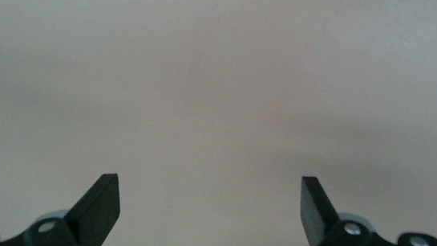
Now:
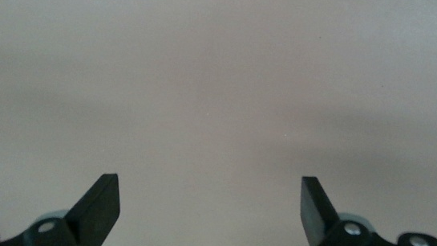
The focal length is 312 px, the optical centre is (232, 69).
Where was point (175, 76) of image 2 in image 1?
[160, 80]
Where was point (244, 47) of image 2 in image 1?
[231, 53]
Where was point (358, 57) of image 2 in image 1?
[344, 67]
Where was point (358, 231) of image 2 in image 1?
on the gripper
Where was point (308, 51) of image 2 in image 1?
[294, 59]
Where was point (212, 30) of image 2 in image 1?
[199, 34]
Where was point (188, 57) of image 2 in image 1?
[174, 61]
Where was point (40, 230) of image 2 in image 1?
on the gripper
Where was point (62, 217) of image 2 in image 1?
on the gripper
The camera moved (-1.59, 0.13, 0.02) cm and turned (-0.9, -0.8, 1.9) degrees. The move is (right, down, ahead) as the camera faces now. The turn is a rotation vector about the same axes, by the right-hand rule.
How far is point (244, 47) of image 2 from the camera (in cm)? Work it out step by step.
Same point in image 1: (231, 53)
Lens distortion: small
Without the rotation = (231, 53) rotated by (0.9, 0.8, -1.9) degrees = (235, 48)
Parallax in x = 235 - 244 = -9 px, too small to triangulate
Depth by eye ≈ 50.2 cm
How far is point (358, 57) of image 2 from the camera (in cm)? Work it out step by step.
Same point in image 1: (344, 67)
Lens distortion: small
Without the rotation = (344, 67) rotated by (0.9, 0.8, -1.9) degrees = (349, 58)
Parallax in x = 349 - 358 = -9 px, too small to triangulate
Depth by eye ≈ 49.6 cm
